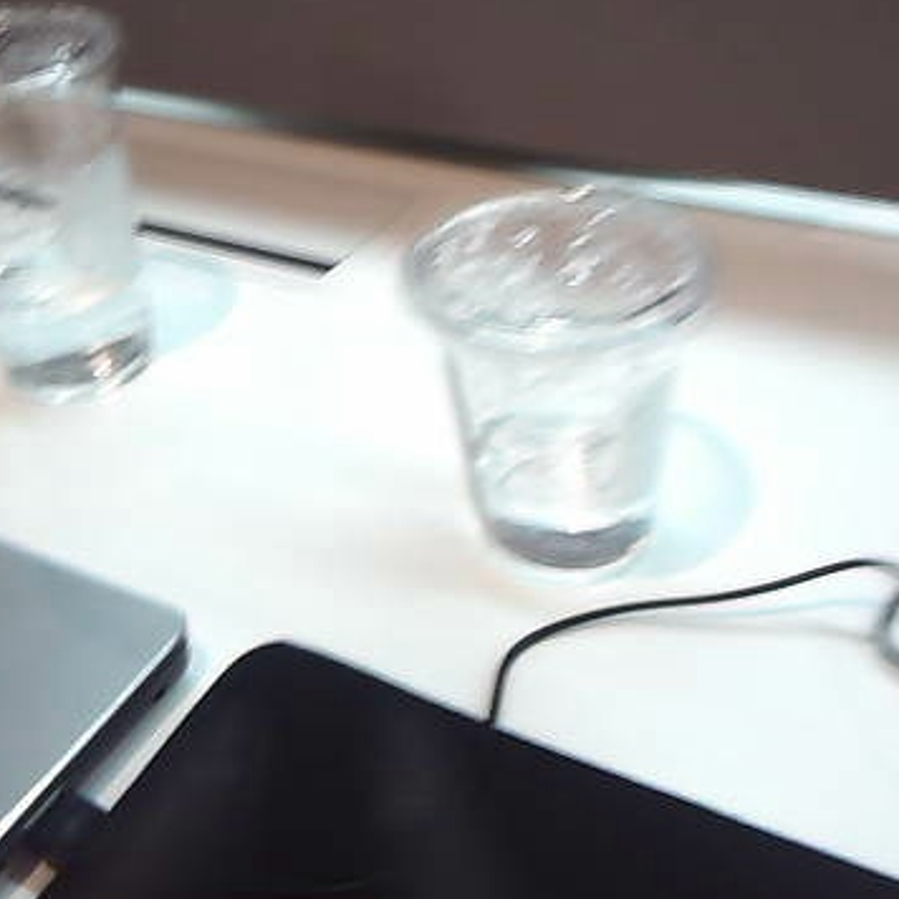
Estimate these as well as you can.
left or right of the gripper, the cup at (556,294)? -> That's right.
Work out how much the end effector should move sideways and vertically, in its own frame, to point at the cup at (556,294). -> Shift 4.2 cm to the right and 9.0 cm down.
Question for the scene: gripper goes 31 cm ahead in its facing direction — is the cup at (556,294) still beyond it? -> no
